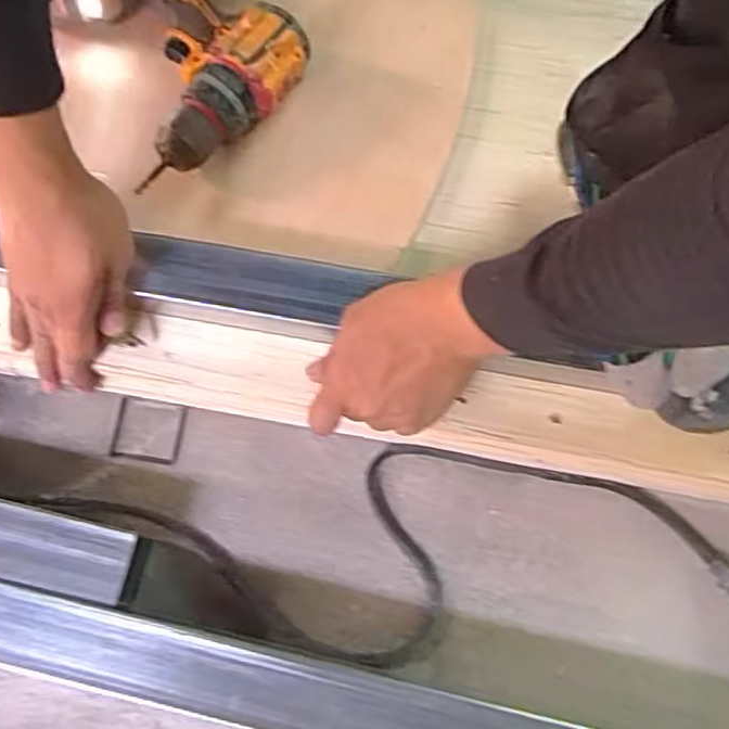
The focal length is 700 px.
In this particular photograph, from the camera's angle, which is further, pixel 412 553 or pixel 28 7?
pixel 412 553

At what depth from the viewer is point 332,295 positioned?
502 mm

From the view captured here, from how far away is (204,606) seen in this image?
0.490 m

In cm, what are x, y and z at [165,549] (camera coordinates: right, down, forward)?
(-14.5, 13.5, 50.4)

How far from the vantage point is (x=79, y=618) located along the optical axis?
44.5 cm

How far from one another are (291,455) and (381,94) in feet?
1.077

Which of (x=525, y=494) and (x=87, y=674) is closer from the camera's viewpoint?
(x=87, y=674)

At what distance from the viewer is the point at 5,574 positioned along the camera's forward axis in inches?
17.66

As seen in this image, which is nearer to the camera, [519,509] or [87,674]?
[87,674]

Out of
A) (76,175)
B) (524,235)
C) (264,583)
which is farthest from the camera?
(524,235)

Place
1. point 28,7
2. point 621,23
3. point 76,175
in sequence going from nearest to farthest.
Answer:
point 28,7 → point 76,175 → point 621,23

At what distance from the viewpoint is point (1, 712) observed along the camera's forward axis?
0.464 metres

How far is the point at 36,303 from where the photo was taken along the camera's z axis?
46.0 cm

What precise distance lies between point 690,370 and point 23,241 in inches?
17.26

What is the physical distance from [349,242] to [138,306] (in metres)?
0.174

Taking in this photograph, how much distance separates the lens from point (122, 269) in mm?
460

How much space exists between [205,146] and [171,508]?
0.913 feet

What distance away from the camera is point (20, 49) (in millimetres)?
384

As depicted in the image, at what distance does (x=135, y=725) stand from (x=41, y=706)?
6.5 cm

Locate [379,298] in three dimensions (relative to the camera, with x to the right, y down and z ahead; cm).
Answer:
(0.9, -4.2, 46.3)

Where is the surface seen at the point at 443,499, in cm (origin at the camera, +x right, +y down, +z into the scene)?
(5.9, 10.3, 53.0)

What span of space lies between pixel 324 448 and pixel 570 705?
25.1cm

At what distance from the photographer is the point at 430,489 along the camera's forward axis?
20.89 inches
